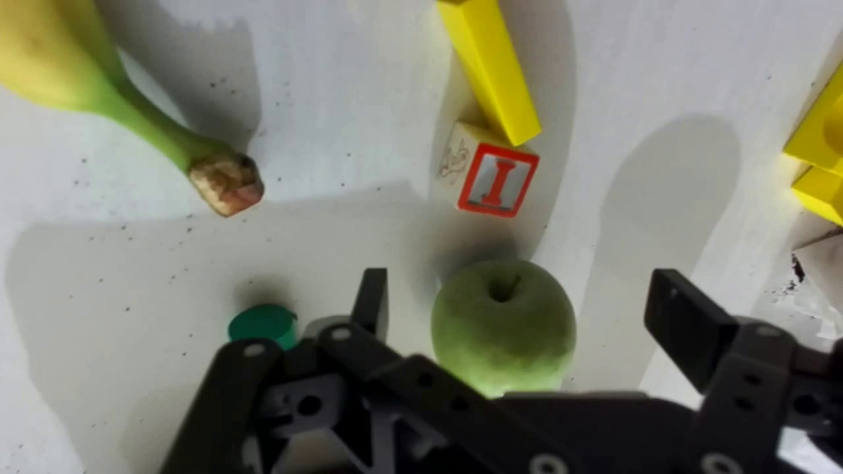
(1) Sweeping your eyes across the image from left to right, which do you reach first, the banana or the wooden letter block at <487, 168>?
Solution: the banana
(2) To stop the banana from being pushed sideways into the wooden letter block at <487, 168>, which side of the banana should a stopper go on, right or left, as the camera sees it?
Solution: right
